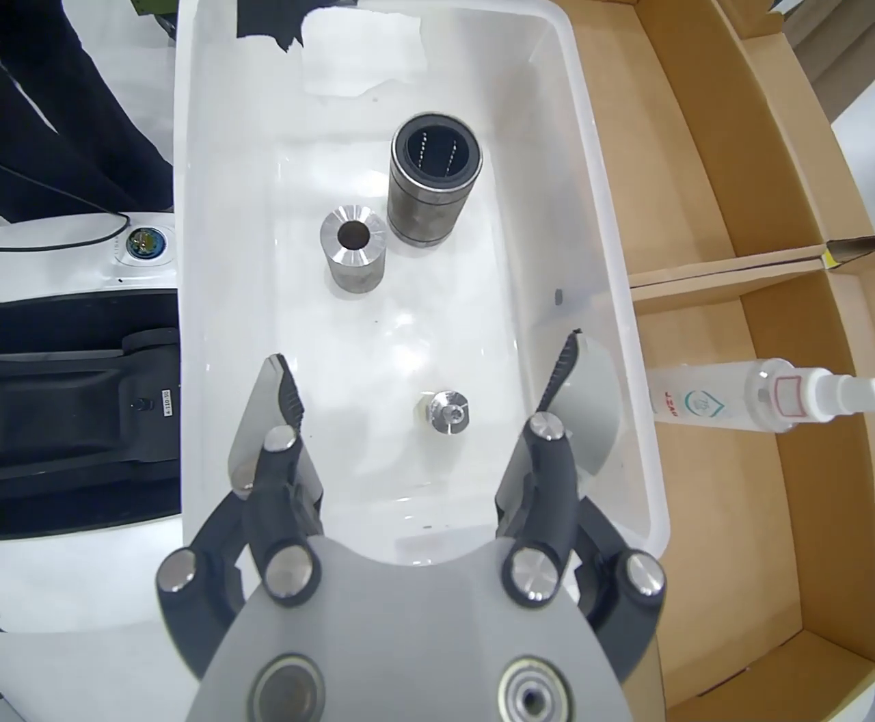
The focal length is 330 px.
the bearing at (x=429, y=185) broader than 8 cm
no

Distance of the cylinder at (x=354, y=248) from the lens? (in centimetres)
approx. 19.8 cm

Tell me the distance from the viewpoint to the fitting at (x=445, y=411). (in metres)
approx. 0.195 m

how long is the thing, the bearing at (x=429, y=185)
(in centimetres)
approx. 8.1 cm

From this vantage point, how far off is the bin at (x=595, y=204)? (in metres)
approx. 0.160 m

